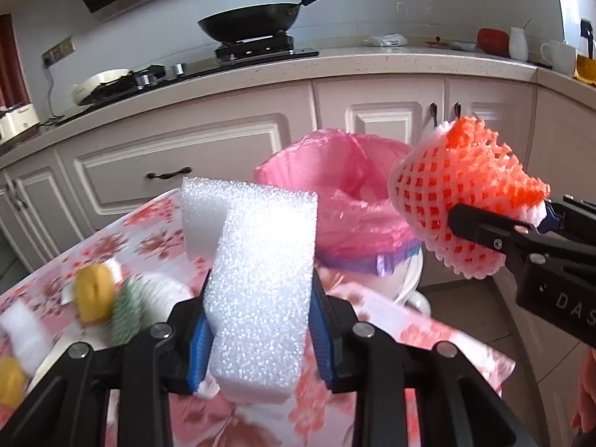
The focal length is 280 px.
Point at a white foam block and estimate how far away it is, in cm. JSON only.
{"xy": [257, 292], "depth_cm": 9.6}
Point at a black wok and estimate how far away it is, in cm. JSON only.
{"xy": [232, 26], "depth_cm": 64.6}
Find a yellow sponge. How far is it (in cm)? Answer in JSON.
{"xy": [94, 286], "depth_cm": 28.1}
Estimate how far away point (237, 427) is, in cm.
17.7
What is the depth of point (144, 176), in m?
0.700
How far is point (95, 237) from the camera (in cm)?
46.4
